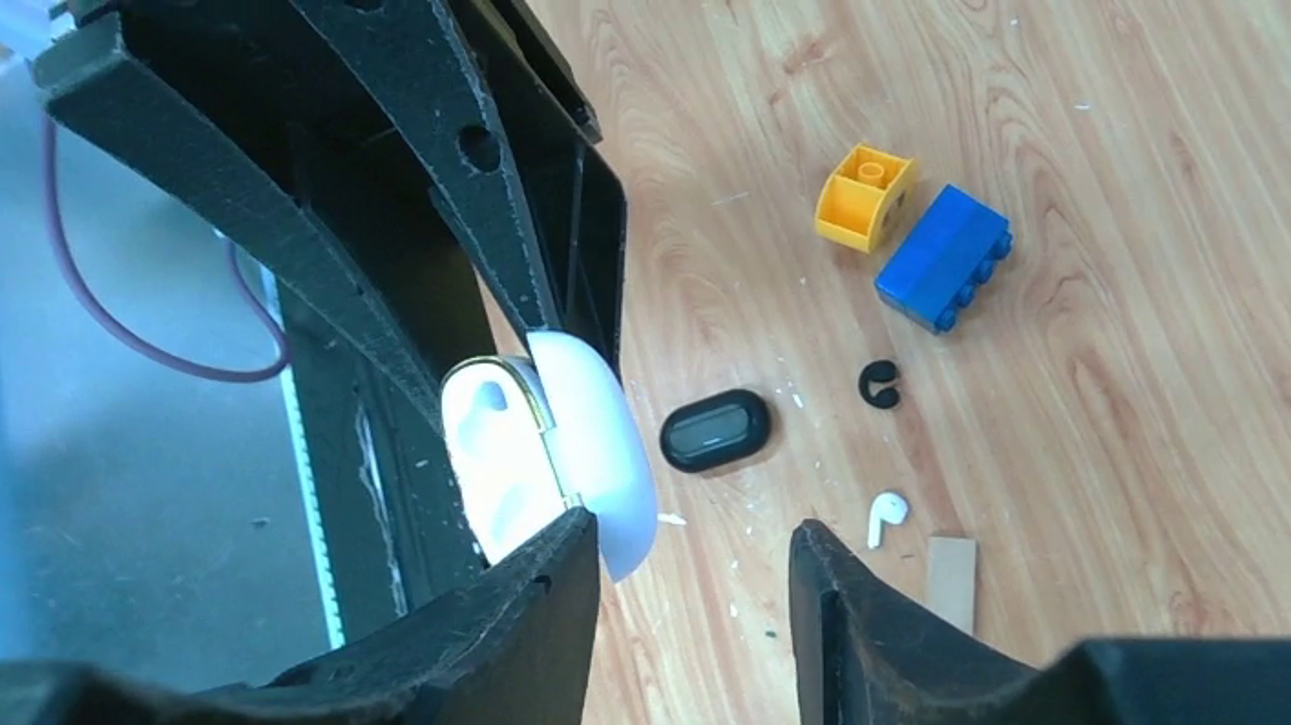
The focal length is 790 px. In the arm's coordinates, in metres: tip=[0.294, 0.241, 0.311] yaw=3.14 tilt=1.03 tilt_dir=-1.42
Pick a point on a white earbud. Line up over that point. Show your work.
White earbud: at (890, 506)
Where the gripper would land: (858, 535)
Error right in the picture ~ 0.019 m
Error up in the picture ~ 0.015 m
Picture right, in the arm's axes = (cos(yaw), sin(yaw)) = (cos(3.14), sin(3.14)) = (-1.000, 0.002)
Picture up, in the arm's axes = (-sin(yaw), cos(yaw)) = (-0.002, -1.000)
Move = error right * picture right + error up * picture up = 0.019 * (-1.000, 0.002) + 0.015 * (-0.002, -1.000) = (-0.019, -0.015) m
Target = tip + move = (0.294, 0.241) + (-0.019, -0.015) = (0.275, 0.226) m
Distance to move = sqrt((-0.019)**2 + (-0.015)**2) = 0.024 m
Lined up already (within 0.02 m)? 0.024 >= 0.02, so no
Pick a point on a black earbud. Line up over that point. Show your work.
Black earbud: at (879, 373)
Where the gripper would land: (858, 535)
Error right in the picture ~ 0.016 m
Error up in the picture ~ 0.088 m
Picture right, in the arm's axes = (cos(yaw), sin(yaw)) = (cos(3.14), sin(3.14)) = (-1.000, 0.002)
Picture up, in the arm's axes = (-sin(yaw), cos(yaw)) = (-0.002, -1.000)
Move = error right * picture right + error up * picture up = 0.016 * (-1.000, 0.002) + 0.088 * (-0.002, -1.000) = (-0.016, -0.088) m
Target = tip + move = (0.294, 0.241) + (-0.016, -0.088) = (0.278, 0.153) m
Distance to move = sqrt((-0.016)**2 + (-0.088)**2) = 0.089 m
Lined up already (within 0.02 m)? 0.089 >= 0.02, so no
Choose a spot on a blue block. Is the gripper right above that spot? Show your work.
Blue block: at (955, 245)
Where the gripper would land: (858, 535)
Error right in the picture ~ 0.059 m
Error up in the picture ~ 0.146 m
Picture right, in the arm's axes = (cos(yaw), sin(yaw)) = (cos(3.14), sin(3.14)) = (-1.000, 0.002)
Picture up, in the arm's axes = (-sin(yaw), cos(yaw)) = (-0.002, -1.000)
Move = error right * picture right + error up * picture up = 0.059 * (-1.000, 0.002) + 0.146 * (-0.002, -1.000) = (-0.059, -0.146) m
Target = tip + move = (0.294, 0.241) + (-0.059, -0.146) = (0.235, 0.095) m
Distance to move = sqrt((-0.059)**2 + (-0.146)**2) = 0.157 m
Lined up (within 0.02 m)? 0.157 >= 0.02, so no
